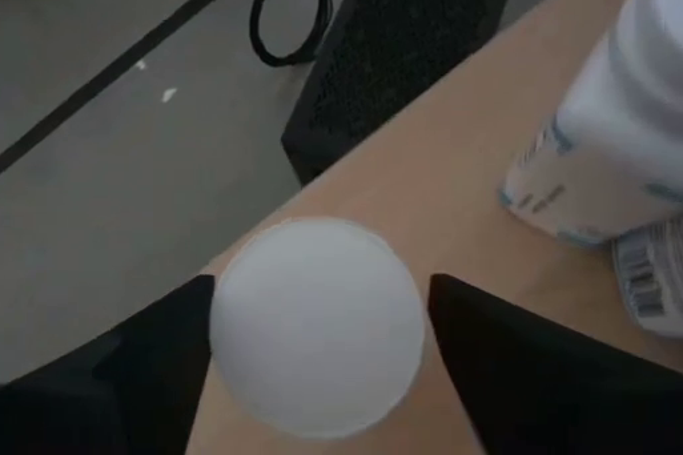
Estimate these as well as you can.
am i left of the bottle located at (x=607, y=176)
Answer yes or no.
Yes
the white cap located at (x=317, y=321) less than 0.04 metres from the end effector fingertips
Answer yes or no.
Yes
